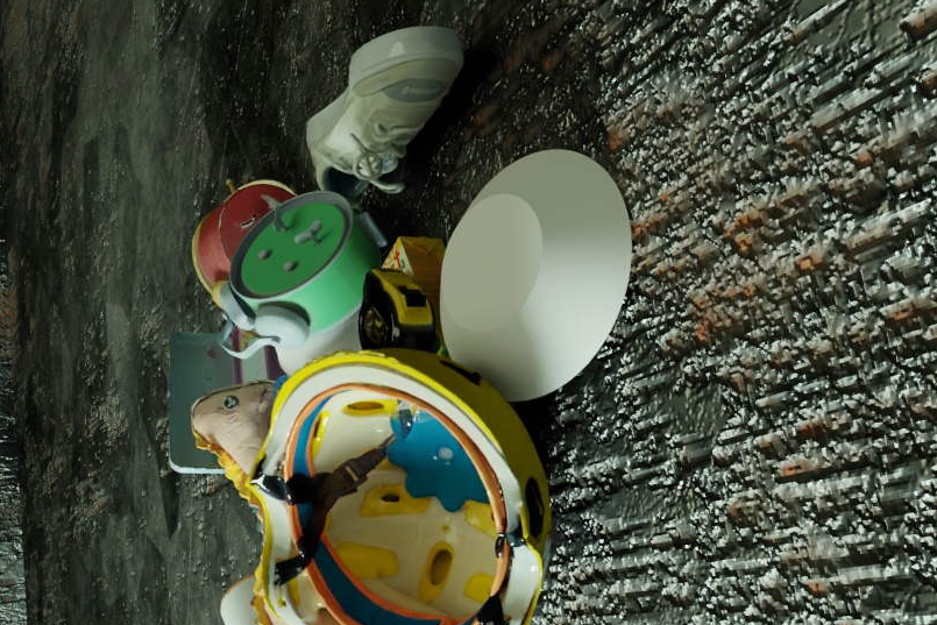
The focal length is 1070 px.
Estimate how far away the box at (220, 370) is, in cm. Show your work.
Opposite edges: (221, 330), (221, 474)
Actual size ≈ 15.3 cm
Size in the image = 474 − 330 = 144 px
Depth = focal length × actual size / size in the image = 1070 × 15.3 / 144 = 113.7 cm
